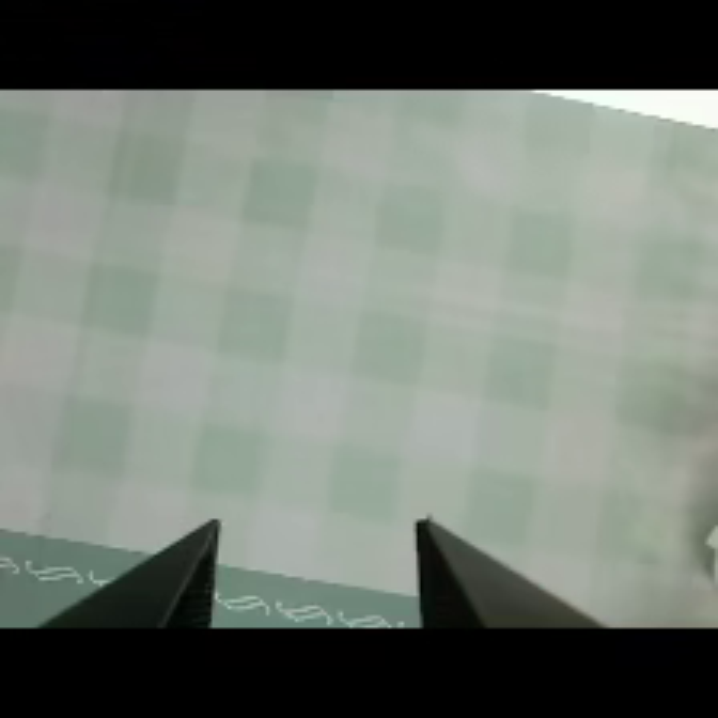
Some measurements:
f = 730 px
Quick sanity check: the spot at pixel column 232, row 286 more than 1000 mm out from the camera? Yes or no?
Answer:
No.
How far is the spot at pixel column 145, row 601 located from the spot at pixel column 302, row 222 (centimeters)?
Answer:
Best guess: 32.9 cm.
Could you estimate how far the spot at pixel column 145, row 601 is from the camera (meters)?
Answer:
0.141 m from the camera.
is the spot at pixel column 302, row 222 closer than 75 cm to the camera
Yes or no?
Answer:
Yes.
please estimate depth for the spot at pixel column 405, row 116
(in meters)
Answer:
0.444 m.
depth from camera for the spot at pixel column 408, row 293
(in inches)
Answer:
I'd estimate 17.2 in.
